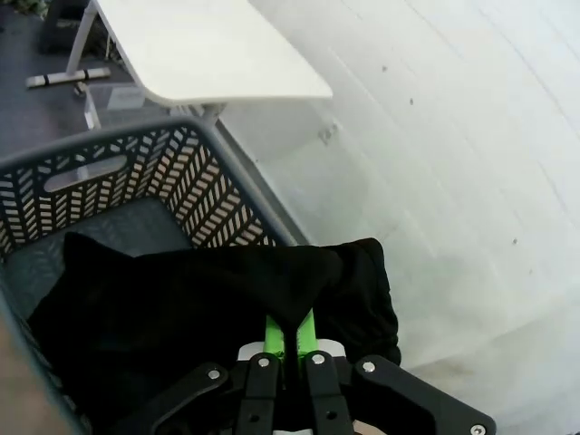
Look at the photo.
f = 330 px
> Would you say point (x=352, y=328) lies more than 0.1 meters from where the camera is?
yep
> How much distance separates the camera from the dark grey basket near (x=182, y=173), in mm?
approx. 328 millimeters
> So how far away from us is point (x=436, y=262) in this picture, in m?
approx. 1.353 meters
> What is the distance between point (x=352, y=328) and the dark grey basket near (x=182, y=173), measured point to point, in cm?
approx. 24.9 centimeters
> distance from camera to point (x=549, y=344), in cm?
approx. 108.5 centimeters
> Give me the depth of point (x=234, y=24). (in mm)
approx. 780 millimeters
